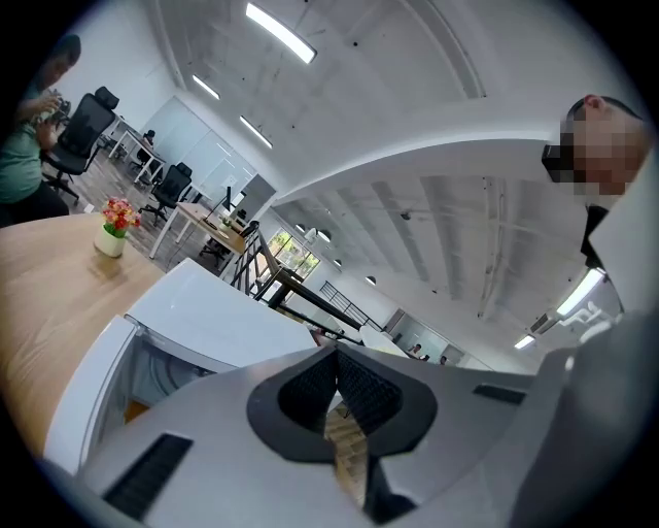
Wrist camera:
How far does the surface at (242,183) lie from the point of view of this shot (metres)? I'd estimate 3.82m.
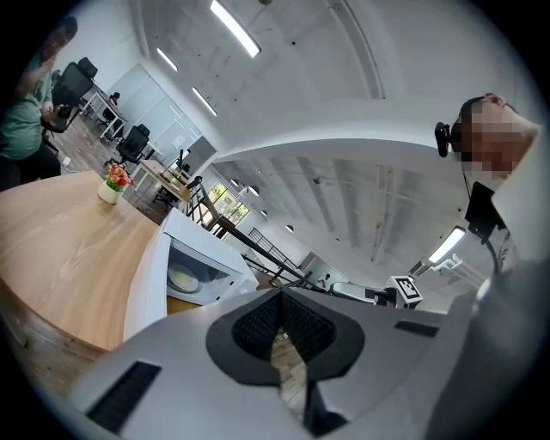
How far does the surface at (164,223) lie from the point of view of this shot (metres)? I'd estimate 0.36m.
